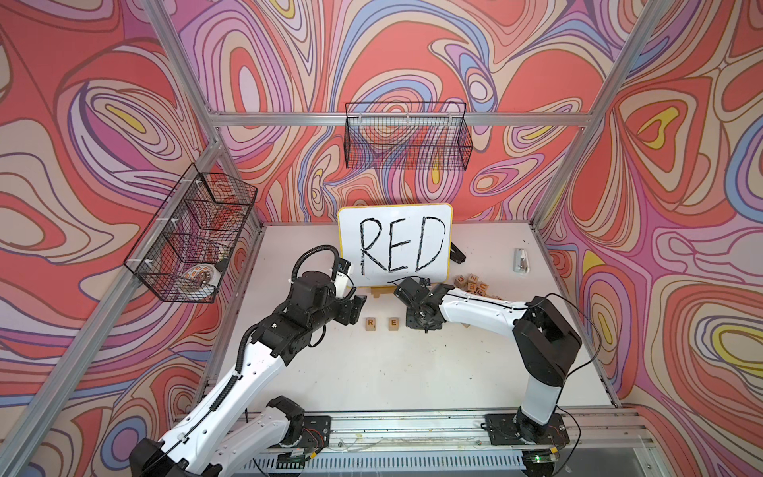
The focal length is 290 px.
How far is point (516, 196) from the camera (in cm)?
117.5
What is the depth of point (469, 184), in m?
1.134
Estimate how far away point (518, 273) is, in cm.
106.0
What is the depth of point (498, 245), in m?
1.143
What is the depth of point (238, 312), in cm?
98.7
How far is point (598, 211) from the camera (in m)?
0.899
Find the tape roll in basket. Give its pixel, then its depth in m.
(200, 272), 0.743 m
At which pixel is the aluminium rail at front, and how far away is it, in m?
(578, 433), 0.672 m
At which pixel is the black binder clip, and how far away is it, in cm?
(457, 254), 109.6 cm
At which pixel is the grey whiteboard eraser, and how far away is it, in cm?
(521, 257), 108.6 cm
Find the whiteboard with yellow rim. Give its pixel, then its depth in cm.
(381, 245), 91.2 cm
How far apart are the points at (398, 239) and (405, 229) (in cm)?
3.8
